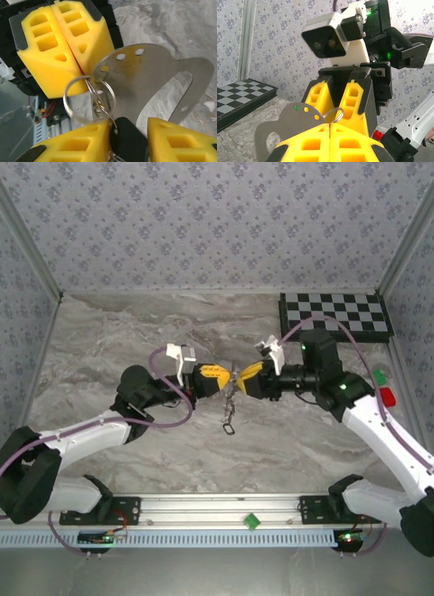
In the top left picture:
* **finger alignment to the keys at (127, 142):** Left 0.1cm; down 0.1cm
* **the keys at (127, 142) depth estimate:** 8.5cm
